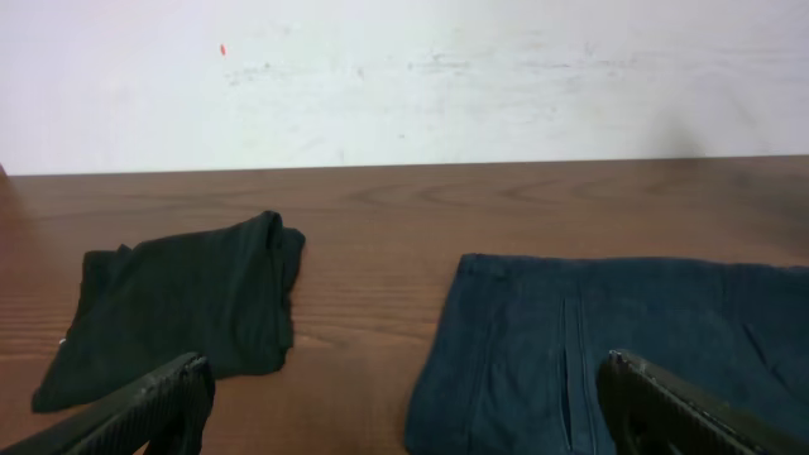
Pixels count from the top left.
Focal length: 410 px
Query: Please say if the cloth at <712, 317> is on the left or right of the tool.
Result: The cloth at <712, 317>? right.
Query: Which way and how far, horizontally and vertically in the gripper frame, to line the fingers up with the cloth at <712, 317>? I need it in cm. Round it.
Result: Go 25 cm right and 14 cm down.
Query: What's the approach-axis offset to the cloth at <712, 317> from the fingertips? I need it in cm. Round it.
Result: Something like 20 cm.
